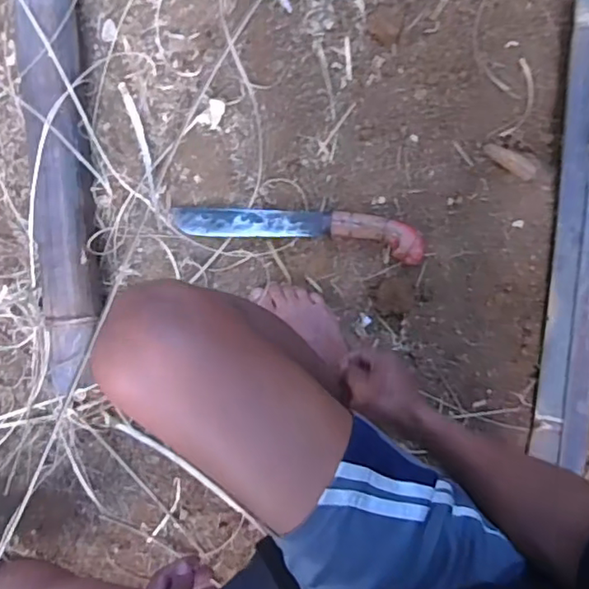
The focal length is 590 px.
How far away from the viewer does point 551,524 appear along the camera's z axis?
429 millimetres

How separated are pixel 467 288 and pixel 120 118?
546 millimetres

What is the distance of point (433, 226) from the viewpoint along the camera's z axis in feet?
2.732

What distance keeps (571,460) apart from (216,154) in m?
0.648

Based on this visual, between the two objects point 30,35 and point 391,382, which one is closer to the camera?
point 391,382

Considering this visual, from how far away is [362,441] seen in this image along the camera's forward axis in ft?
1.472

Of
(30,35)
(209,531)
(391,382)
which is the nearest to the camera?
(391,382)

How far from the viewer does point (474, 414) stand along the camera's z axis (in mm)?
826

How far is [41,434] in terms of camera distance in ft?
2.780

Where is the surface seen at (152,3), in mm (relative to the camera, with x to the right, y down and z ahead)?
(-201, -402, 835)

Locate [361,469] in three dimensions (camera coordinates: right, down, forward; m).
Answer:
(0.047, 0.129, 0.424)

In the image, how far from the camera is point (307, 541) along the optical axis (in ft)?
1.393

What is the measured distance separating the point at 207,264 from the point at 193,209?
80mm

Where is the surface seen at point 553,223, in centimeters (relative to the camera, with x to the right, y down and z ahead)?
(34.3, -9.1, 81.8)

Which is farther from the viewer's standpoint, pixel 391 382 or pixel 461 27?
pixel 461 27

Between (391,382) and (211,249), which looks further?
(211,249)

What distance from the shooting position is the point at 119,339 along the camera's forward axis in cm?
41.5

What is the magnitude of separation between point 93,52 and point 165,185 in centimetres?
21.2

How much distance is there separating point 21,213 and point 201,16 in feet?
1.252

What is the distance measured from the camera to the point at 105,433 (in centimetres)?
86.9

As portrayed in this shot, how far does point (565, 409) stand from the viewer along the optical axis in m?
0.803

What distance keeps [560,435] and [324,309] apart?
14.19 inches

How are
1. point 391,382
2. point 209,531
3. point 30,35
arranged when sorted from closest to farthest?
point 391,382, point 30,35, point 209,531
